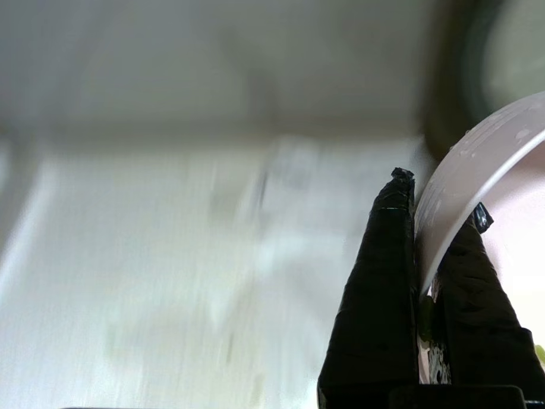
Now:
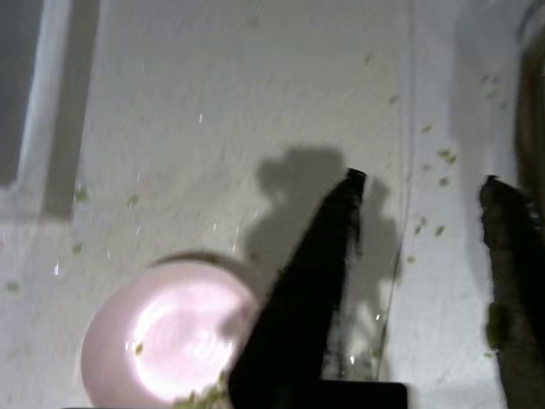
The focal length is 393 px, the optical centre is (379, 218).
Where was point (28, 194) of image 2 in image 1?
out of view
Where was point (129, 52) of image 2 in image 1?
out of view
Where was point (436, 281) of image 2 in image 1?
out of view
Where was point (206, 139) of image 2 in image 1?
out of view
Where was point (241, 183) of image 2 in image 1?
out of view
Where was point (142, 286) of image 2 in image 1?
out of view
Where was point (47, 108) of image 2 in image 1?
out of view
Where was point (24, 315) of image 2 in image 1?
out of view
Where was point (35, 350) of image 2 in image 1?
out of view
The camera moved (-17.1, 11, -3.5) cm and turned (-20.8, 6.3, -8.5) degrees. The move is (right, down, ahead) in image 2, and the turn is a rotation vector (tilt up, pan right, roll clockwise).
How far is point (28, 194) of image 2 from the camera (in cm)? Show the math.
Same point in image 1: out of view, so can't triangulate
Estimated depth ≈ 25.3 cm
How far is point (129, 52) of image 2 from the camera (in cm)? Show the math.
Same point in image 1: out of view, so can't triangulate
Estimated depth ≈ 32.3 cm
